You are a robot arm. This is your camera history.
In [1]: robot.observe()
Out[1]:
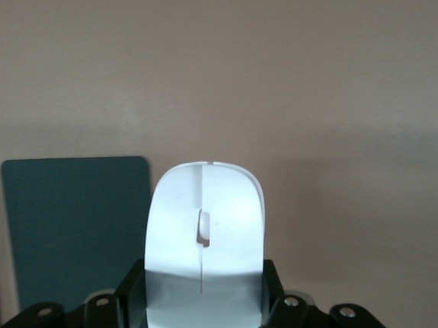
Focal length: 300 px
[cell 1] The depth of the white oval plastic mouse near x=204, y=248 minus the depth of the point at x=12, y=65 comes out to -0.160 m.
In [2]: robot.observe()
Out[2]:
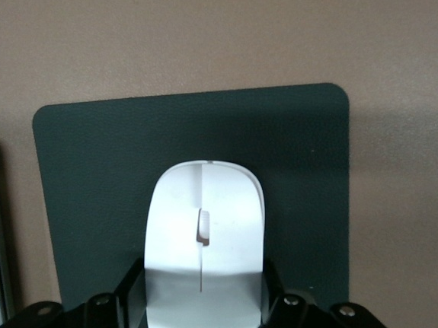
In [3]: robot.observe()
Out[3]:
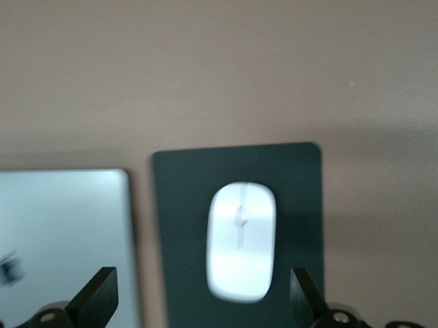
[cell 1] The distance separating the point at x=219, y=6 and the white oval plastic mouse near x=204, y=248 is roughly 0.219 m.
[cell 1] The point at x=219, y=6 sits 0.262 m from the camera.
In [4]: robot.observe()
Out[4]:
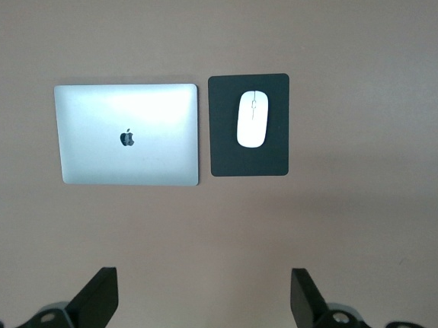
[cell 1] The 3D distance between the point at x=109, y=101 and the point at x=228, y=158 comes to 0.127 m.
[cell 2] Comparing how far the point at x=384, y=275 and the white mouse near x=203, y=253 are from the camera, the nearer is the white mouse near x=203, y=253.
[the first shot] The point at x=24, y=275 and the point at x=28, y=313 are 0.264 m apart.
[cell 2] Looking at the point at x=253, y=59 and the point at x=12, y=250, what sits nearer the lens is the point at x=253, y=59.
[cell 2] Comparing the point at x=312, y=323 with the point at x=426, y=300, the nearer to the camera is the point at x=312, y=323.
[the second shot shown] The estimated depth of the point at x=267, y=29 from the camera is 0.143 m.
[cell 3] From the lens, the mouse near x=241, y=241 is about 0.269 m away.
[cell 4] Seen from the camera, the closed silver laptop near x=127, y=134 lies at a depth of 0.630 m.
